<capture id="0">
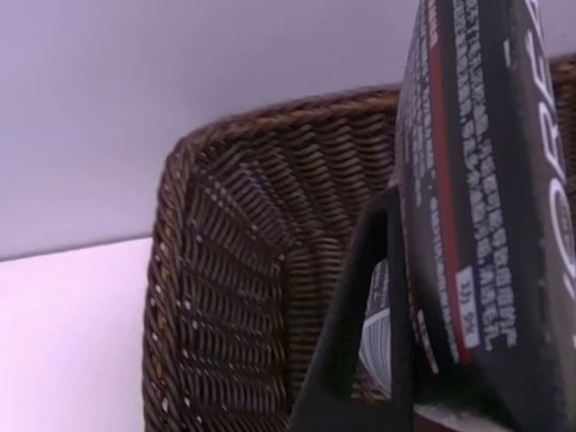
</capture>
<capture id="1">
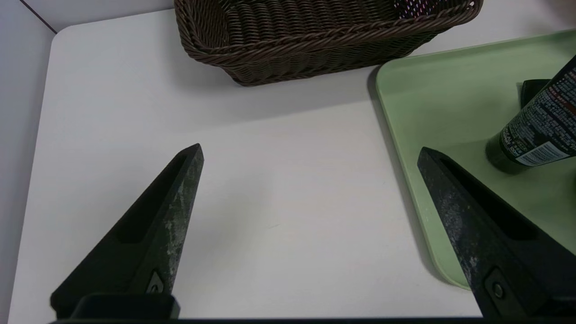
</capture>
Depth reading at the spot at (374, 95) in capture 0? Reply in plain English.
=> Looks like 13.0 inches.
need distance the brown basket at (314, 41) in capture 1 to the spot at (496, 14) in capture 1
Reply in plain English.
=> approx 12.0 inches
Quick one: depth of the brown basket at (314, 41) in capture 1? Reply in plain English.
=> About 10.5 inches.
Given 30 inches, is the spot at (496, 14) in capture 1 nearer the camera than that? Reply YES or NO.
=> YES
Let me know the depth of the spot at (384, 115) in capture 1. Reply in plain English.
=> 13.8 inches.
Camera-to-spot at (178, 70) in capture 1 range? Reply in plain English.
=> Somewhere near 15.3 inches.
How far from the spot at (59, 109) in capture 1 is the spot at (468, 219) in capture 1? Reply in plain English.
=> Approximately 18.4 inches.
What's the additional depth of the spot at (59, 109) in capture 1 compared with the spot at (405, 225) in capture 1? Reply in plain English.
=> It's 3.0 inches deeper.
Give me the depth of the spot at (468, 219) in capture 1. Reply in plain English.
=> The depth is 3.5 inches.
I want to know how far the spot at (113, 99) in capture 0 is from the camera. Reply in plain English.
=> It's about 13.9 inches away.
